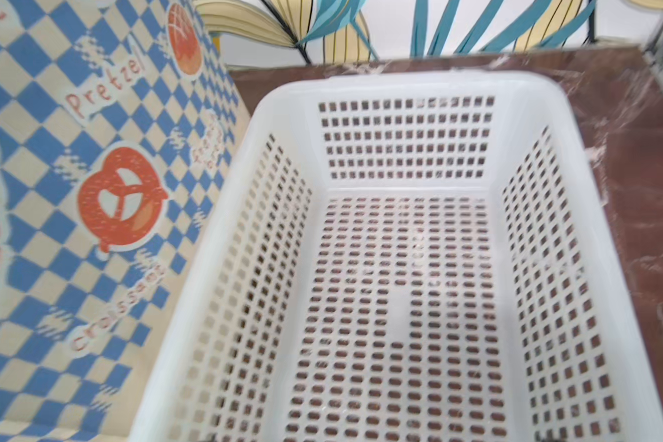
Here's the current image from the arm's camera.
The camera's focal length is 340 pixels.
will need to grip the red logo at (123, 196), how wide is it ~53 mm
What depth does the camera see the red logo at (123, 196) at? ~196 mm
